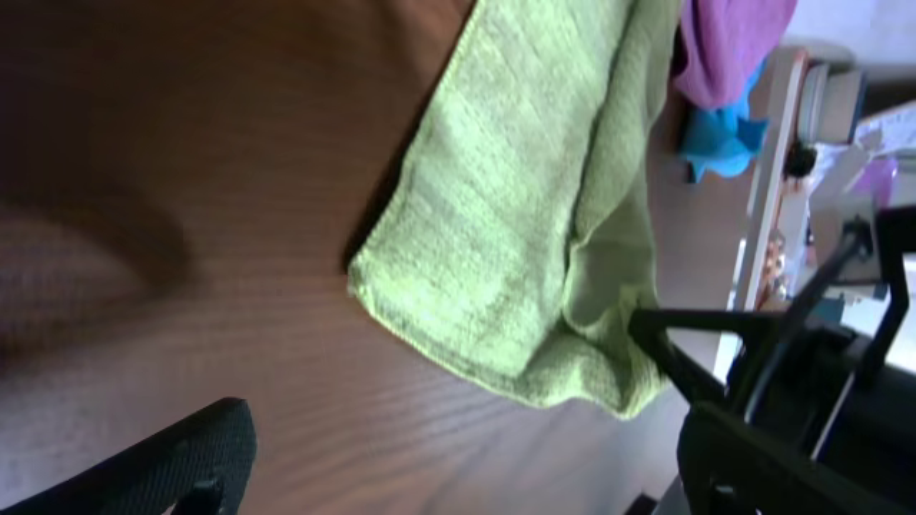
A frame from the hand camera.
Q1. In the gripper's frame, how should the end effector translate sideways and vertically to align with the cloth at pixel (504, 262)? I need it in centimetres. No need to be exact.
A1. 2 to the right; 3 down

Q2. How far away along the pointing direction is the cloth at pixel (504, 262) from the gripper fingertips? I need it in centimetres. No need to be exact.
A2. 13

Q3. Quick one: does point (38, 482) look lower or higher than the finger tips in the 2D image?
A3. lower

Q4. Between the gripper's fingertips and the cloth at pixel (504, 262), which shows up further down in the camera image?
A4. the gripper's fingertips

